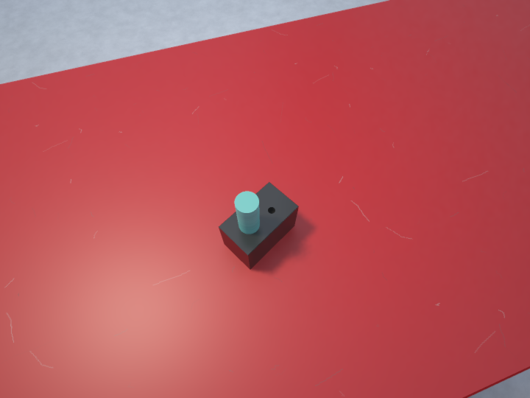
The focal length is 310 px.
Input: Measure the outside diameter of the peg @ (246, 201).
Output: 0.8 in
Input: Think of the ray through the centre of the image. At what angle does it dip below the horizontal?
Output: 62°
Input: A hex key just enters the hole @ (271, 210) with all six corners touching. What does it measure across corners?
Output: 0.3 in
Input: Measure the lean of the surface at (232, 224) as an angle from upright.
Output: 90°
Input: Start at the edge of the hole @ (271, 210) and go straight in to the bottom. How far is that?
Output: 0.3 in
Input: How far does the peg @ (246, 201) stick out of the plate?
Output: 1.7 in
